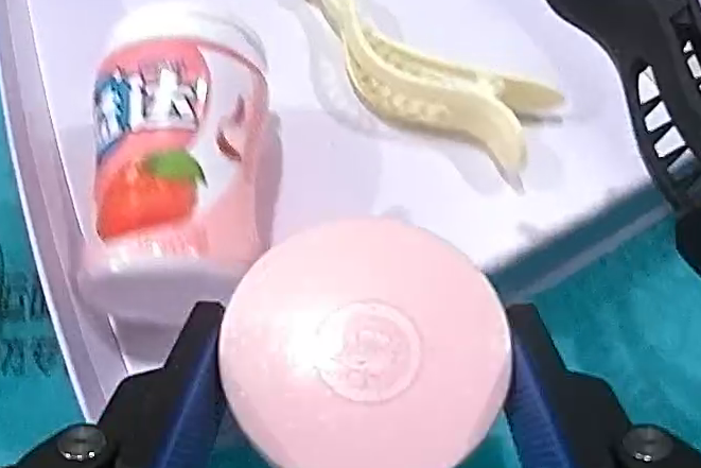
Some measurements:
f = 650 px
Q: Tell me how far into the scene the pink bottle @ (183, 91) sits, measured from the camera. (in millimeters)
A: about 166 millimeters
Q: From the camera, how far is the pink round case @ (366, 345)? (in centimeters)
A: about 10.2 centimeters
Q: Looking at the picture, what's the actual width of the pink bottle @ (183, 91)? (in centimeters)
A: about 4.4 centimeters
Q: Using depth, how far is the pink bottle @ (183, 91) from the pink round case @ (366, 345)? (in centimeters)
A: about 9.2 centimeters
